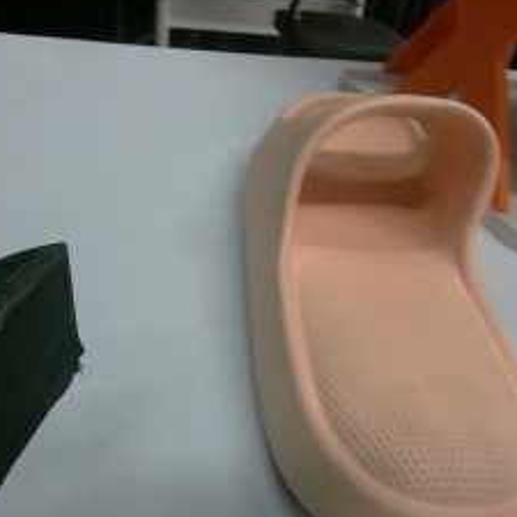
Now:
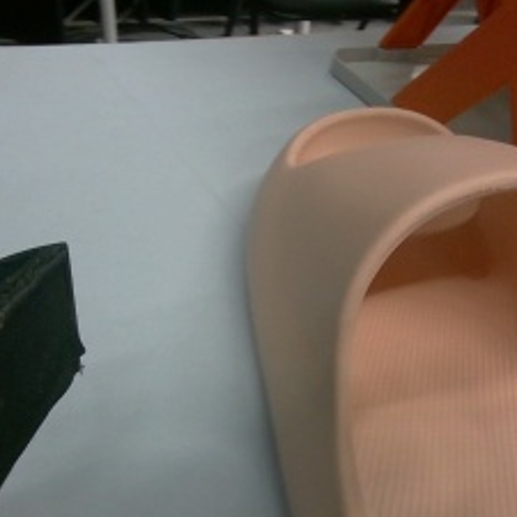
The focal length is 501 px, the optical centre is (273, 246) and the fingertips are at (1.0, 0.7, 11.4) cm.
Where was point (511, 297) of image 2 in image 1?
[431, 217]
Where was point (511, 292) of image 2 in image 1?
[434, 216]
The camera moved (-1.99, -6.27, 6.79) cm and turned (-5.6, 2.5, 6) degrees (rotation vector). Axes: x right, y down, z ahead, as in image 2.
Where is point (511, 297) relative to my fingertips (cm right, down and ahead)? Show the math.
Match in image 1: (431, 217)
Lens distortion: small
Corrected for the turn = (431, 217) rotated by (5.6, -2.5, -6) degrees = (403, 153)
Parallax in y = 153 - 297 = -144 px
Pixels from centre = 153 - 246 = -93 px
Depth = (focal length * move down - pixels from centre * move ahead) / parallax = (501 * (-6.27) - (-93) * 6.79) / (-144) = (-3141.27 - (-631.47)) / (-144) = -2509.8 / (-144) = 17.4 cm
Right of the camera = (x - centre x) * depth / focal length = (511 - 273) * 17.4 / 501 = 8.3 cm
Down from the camera = (y - centre y) * depth / focal length = (297 - 246) * 17.4 / 501 = 1.8 cm
Offset = (right, down, depth) - fingertips = (8.3, 1.8, 17.4) - (1.0, 0.7, 11.4) = (7.3, 1.1, 6.0) cm
If I closed now, would that point be between the fingertips? no
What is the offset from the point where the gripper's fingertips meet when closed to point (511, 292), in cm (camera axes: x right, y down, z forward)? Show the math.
Match in image 1: (434, 216)
Lens distortion: small
Corrected for the turn = (434, 216) rotated by (5.6, -2.5, -6) degrees = (405, 152)
Parallax in y = 152 - 292 = -140 px
Pixels from centre = 152 - 246 = -94 px
Depth = (focal length * move down - pixels from centre * move ahead) / parallax = (501 * (-6.27) - (-94) * 6.79) / (-140) = (-3141.27 - (-638.26)) / (-140) = -2503.01 / (-140) = 17.9 cm
Right of the camera = (x - centre x) * depth / focal length = (511 - 273) * 17.9 / 501 = 8.5 cm
Down from the camera = (y - centre y) * depth / focal length = (292 - 246) * 17.9 / 501 = 1.6 cm
Offset = (right, down, depth) - fingertips = (8.5, 1.6, 17.9) - (1.0, 0.7, 11.4) = (7.5, 0.9, 6.5) cm
If I closed now, would that point be between the fingertips? no
